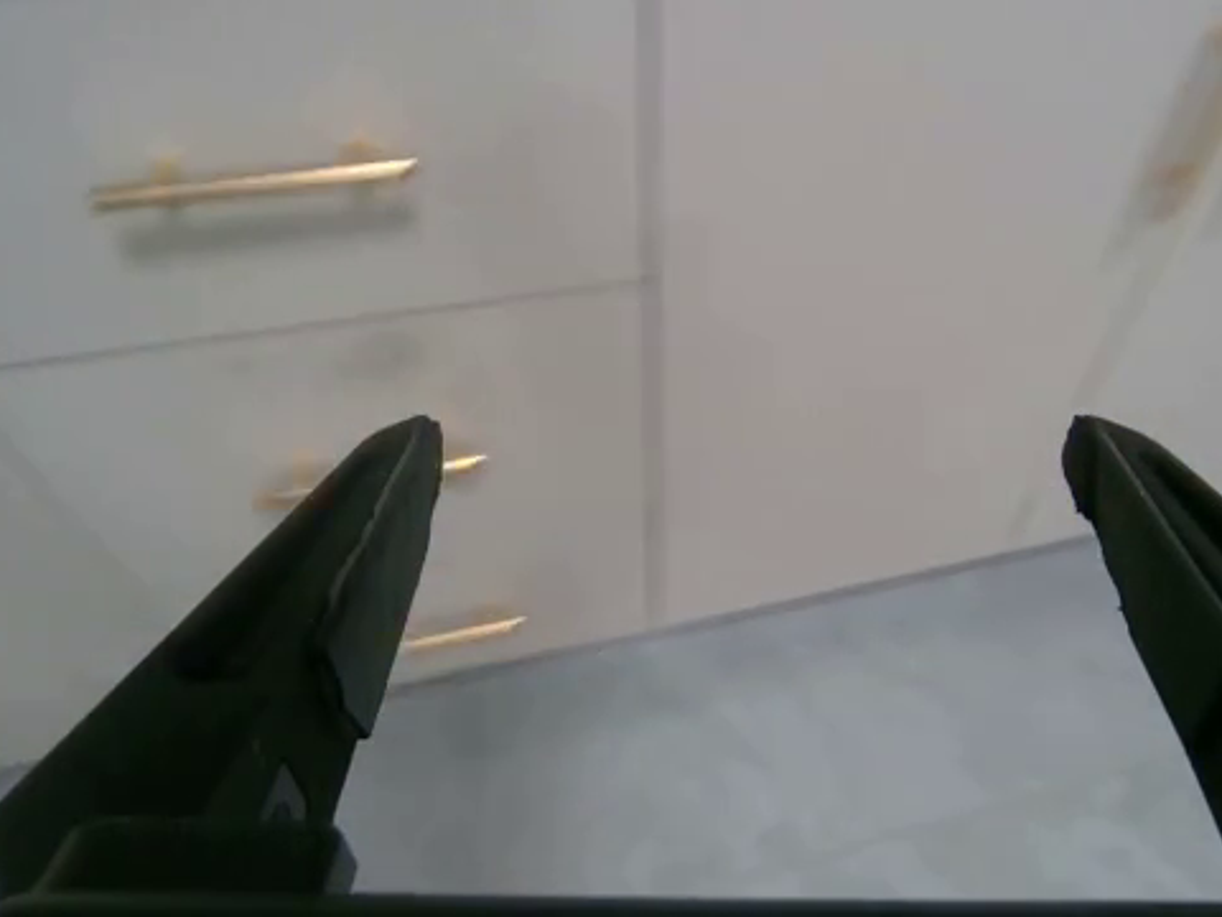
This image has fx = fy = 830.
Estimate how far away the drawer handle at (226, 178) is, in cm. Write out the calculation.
Real span ~ 17.3 cm
Edges: (92, 190), (416, 163)
Span in the image = sqrt((416 - 92)**2 + (190 - 163)**2) = 325 px
Depth = focal length * real span / span in the image = 830 * 17.3 / 325 = 44.2 cm
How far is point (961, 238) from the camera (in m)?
0.649
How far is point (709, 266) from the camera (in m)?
0.617
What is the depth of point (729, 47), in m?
0.493
